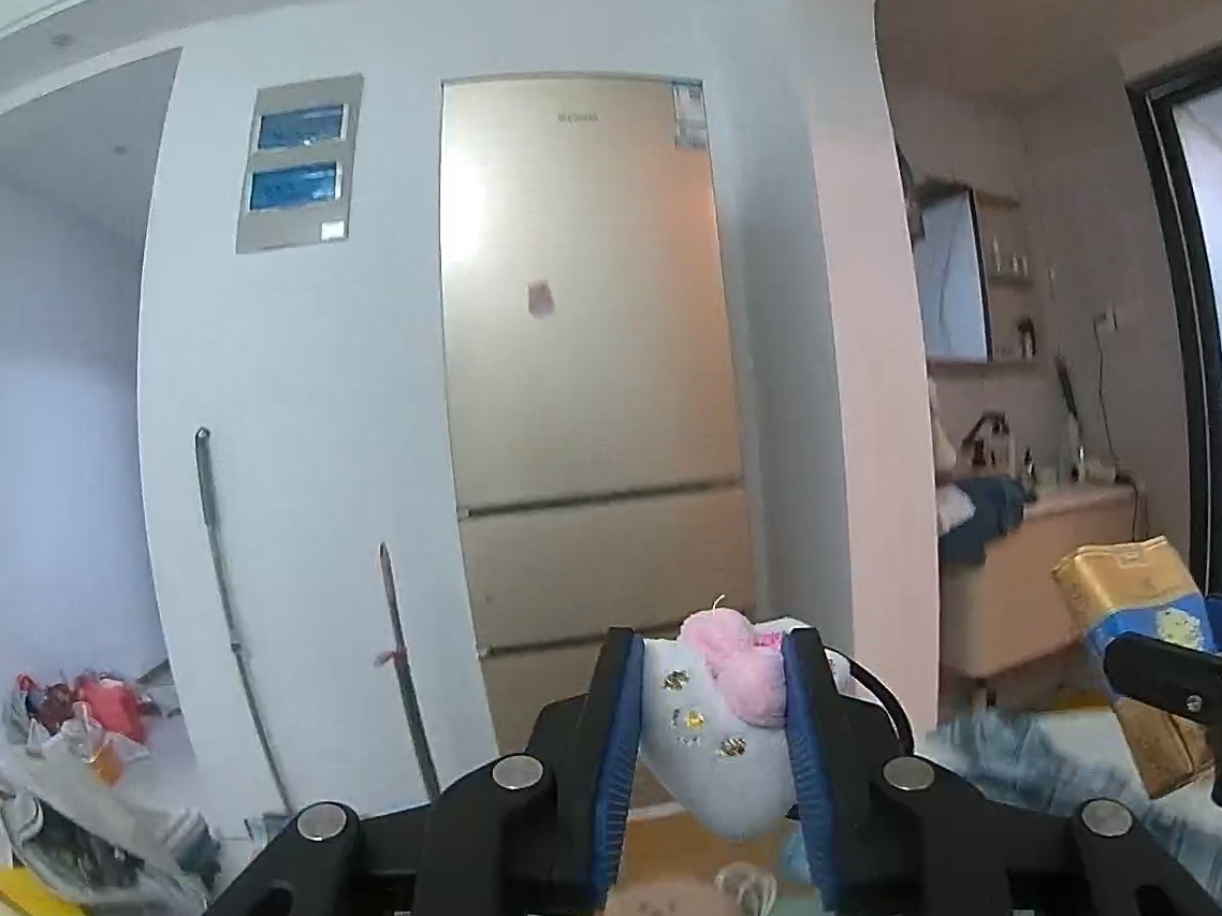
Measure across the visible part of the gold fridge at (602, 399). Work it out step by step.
True size ≈ 52.5 cm
Opposite edges: (448, 417), (737, 385)
Size in the image = sqrt((737 - 448)^2 + (417 - 385)^2) = 291 px
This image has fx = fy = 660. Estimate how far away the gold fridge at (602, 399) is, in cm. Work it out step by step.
Distance = focal length * true size / size in the image = 660 * 52.5 / 291 = 119.1 cm
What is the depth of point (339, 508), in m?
1.447
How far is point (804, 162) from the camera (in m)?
1.390
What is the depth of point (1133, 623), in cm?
17.5
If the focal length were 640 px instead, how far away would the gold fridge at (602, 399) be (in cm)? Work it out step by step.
Distance = focal length * true size / size in the image = 640 * 52.5 / 291 = 115.5 cm
